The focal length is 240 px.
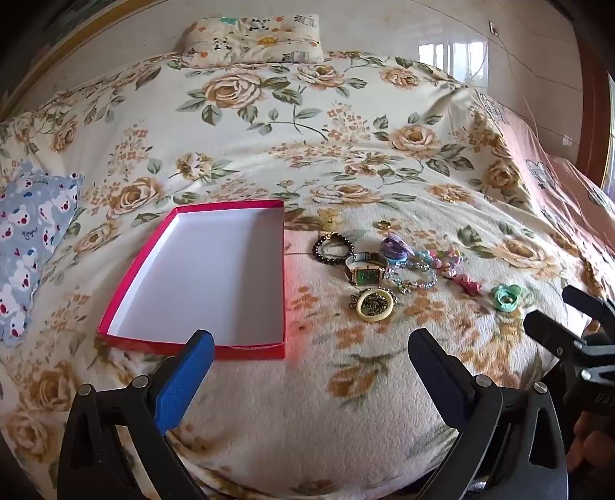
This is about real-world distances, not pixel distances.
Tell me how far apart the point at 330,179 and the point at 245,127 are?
0.29m

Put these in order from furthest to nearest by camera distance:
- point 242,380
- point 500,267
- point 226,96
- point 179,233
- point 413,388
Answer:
point 226,96 > point 179,233 > point 500,267 > point 242,380 > point 413,388

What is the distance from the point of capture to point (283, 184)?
1.701 feet

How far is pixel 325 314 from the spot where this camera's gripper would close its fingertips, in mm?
116

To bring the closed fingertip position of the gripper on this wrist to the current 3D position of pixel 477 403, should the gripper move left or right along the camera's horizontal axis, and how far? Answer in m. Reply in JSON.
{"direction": "right", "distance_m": 0.053}

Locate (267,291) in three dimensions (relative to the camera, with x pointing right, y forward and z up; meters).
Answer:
(-0.051, 0.272, -0.033)

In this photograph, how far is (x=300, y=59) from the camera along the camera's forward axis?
528 millimetres

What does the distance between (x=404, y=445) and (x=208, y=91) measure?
0.79m

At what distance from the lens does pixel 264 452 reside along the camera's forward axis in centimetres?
13.9

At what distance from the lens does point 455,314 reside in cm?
22.0

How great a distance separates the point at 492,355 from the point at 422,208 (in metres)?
0.32

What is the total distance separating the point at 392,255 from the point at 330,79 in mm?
605

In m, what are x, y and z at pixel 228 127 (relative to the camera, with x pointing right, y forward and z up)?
(-0.226, 0.537, 0.370)

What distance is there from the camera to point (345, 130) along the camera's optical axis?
0.62m

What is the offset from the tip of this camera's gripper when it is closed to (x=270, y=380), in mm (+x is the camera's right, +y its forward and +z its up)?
(-36, 58, -68)

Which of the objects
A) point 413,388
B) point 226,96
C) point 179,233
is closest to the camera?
point 413,388

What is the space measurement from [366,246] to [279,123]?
46.7cm

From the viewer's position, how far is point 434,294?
0.25 metres

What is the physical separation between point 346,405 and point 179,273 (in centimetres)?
26.6

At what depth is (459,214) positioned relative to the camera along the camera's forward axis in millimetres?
403

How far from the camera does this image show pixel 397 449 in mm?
133

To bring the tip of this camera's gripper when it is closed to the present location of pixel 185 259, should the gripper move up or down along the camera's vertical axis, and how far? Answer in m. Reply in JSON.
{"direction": "up", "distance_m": 0.041}

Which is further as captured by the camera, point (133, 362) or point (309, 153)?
point (309, 153)

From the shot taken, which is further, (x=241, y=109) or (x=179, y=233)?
(x=241, y=109)

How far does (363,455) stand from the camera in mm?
133

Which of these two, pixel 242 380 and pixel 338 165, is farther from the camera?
pixel 338 165

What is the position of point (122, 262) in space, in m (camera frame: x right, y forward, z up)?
(-0.336, 0.322, 0.002)
